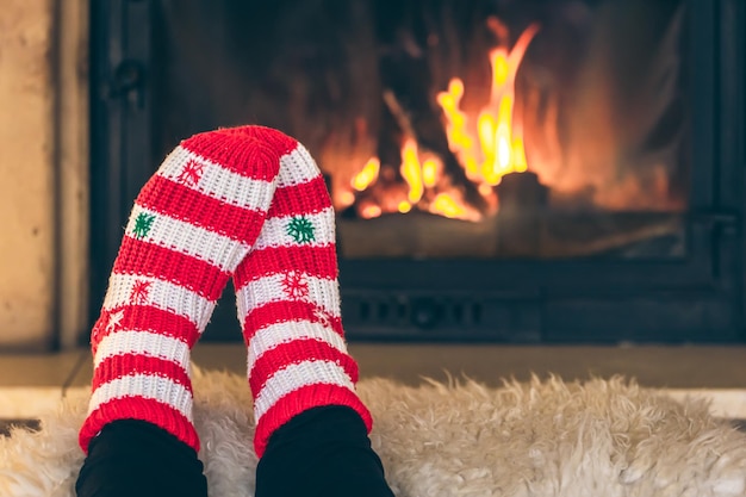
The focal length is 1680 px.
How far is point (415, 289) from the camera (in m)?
1.947
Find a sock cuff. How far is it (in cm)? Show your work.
Pixel: (140, 414)
Edges: (87, 417), (191, 422)
Size in pixels = sqrt((191 - 87)^2 + (422 - 417)^2) = 104 px
True size: about 8.1 cm
Distance = focal length * true size / size in pixels = 1680 * 8.1 / 104 = 130.8 cm
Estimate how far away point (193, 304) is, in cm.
148.3
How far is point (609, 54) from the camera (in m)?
1.962
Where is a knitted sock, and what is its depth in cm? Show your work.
Pixel: (178, 274)
Edges: (85, 451), (244, 126)
Size in pixels = sqrt((244 - 85)^2 + (451 - 126)^2) = 362 px
True size: about 31.9 cm
Distance = focal length * true size / size in pixels = 1680 * 31.9 / 362 = 148.0 cm
